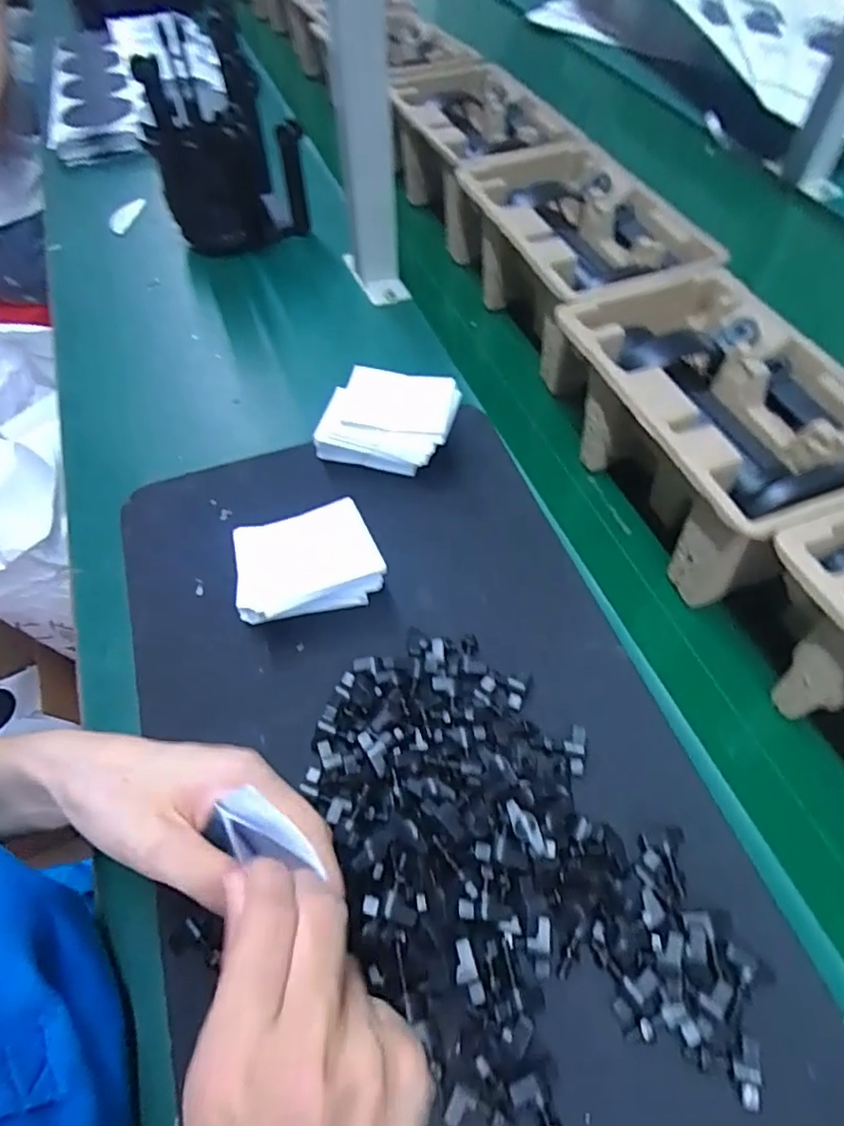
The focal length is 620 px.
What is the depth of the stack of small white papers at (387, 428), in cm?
48.6
